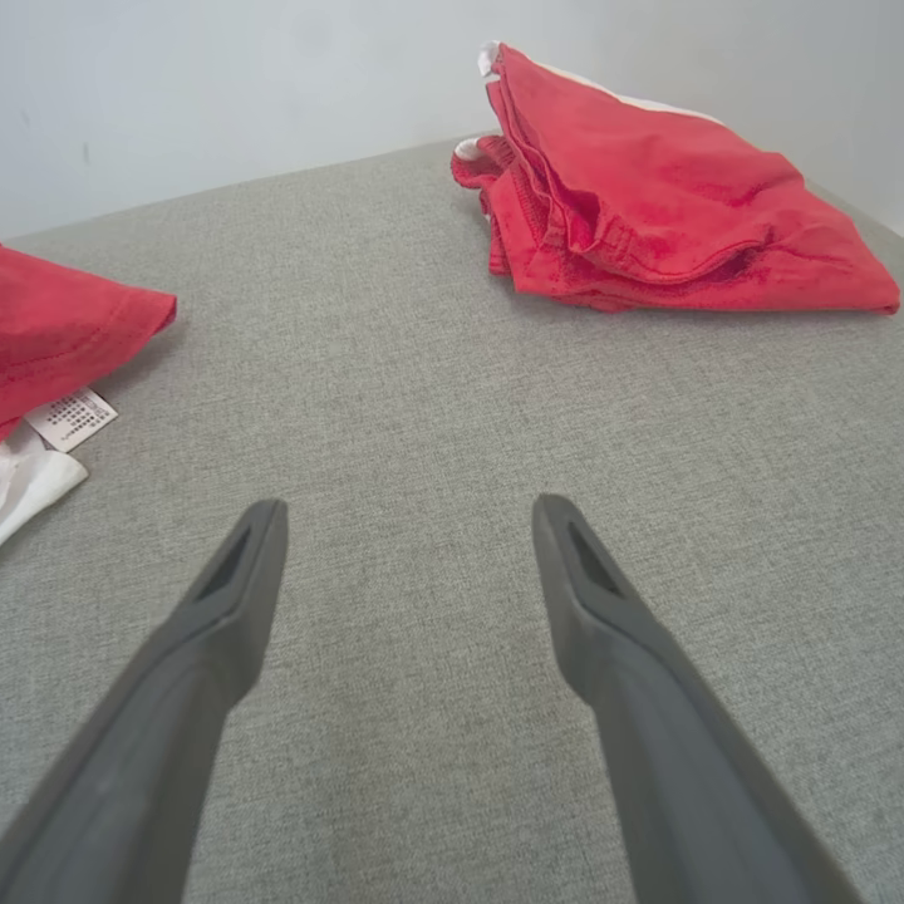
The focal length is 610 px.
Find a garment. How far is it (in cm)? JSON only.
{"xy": [612, 227], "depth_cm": 21.7}
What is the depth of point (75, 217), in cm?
54.7
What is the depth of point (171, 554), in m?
0.203
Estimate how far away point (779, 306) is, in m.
0.240
